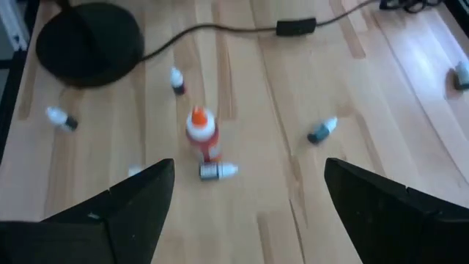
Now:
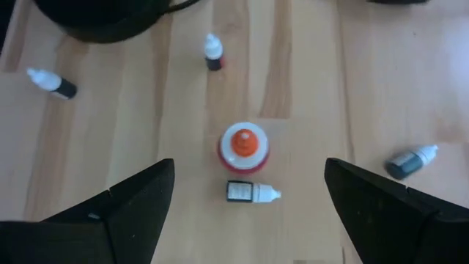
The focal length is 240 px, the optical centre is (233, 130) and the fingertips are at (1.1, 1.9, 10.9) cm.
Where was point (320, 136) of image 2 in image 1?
[261, 125]
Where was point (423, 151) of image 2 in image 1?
[328, 123]
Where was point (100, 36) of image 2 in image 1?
[93, 83]
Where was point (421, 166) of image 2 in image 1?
[328, 133]
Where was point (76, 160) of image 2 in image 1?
[82, 173]
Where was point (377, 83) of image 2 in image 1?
[292, 85]
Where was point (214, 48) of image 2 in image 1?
[177, 78]
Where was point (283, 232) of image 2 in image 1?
[244, 196]
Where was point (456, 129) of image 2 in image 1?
[348, 106]
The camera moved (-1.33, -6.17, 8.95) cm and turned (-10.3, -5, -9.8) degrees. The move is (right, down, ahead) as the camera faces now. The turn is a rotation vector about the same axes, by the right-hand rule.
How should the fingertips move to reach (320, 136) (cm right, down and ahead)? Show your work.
In image 1: (261, 125)
Lens distortion: small
Without the rotation = (261, 125) rotated by (10.3, 5, 9.8) degrees = (287, 88)
Shift in y = 88 - 136 = -48 px
Pixels from centre = 88 - 130 = -42 px
Depth = (focal length * move down - pixels from centre * move ahead) / shift = (240 * (-6.17) - (-42) * 8.95) / (-48) = (-1480.8 - (-375.9)) / (-48) = -1104.9 / (-48) = 23.0 cm
Right of the camera = (x - centre x) * depth / focal length = (320 - 233) * 23.0 / 240 = 8.3 cm
Down from the camera = (y - centre y) * depth / focal length = (136 - 130) * 23.0 / 240 = 0.6 cm
Offset = (right, down, depth) - fingertips = (8.3, 0.6, 23.0) - (1.1, 1.9, 10.9) = (7.2, -1.3, 12.1) cm
Between the fingers? no
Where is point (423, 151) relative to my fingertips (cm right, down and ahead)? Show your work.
In image 1: (328, 123)
Lens distortion: small
Without the rotation = (328, 123) rotated by (10.3, 5, 9.8) degrees = (358, 97)
Shift in x = 358 - 423 = -65 px
Pixels from centre = 358 - 233 = 125 px
Depth = (focal length * move right - pixels from centre * move ahead) / shift = (240 * (-1.33) - 125 * 8.95) / (-65) = (-319.2 - 1118.75) / (-65) = -1437.95 / (-65) = 22.1 cm
Right of the camera ≈ 17.7 cm
Down from the camera ≈ 2.0 cm
Offset = (right, down, depth) - fingertips = (17.7, 2.0, 22.1) - (1.1, 1.9, 10.9) = (16.6, 0.1, 11.2) cm
Between the fingers? no
